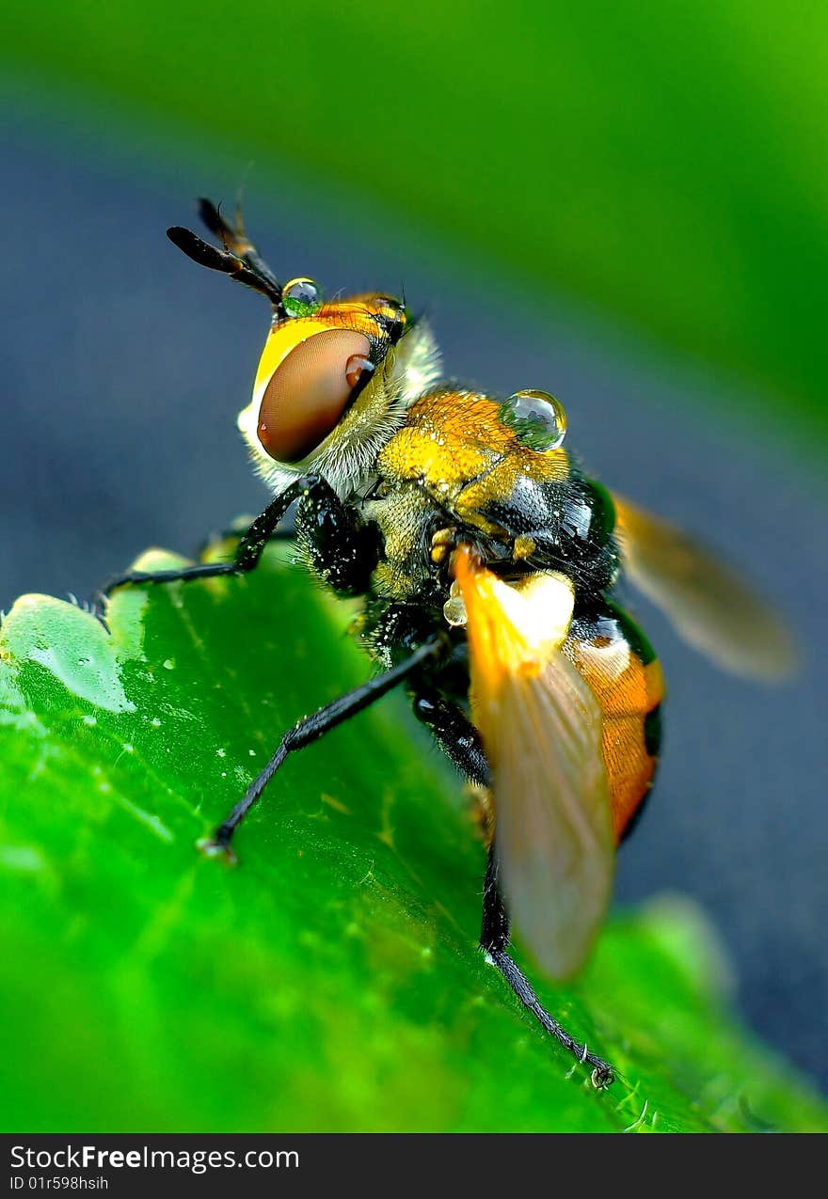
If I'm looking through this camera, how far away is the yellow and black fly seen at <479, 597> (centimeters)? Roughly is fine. 2
